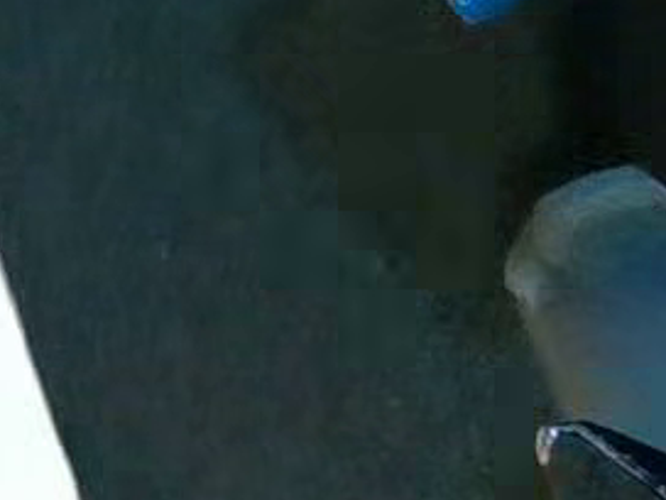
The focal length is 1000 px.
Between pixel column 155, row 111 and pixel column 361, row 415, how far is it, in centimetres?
Roughly 24.0 cm.
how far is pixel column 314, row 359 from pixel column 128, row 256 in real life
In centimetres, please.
Close to 14.2 cm.
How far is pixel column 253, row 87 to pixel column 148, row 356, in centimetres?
About 19.5 cm apart.
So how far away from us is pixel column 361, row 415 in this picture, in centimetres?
Estimated at 66.2 cm.
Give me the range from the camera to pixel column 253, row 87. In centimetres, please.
Approximately 63.3 cm.
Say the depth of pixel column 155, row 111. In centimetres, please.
It's 64.3 cm away.
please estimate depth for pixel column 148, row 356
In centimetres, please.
Roughly 67.3 cm.
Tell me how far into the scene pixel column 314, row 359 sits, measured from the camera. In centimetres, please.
Maybe 65.9 cm.
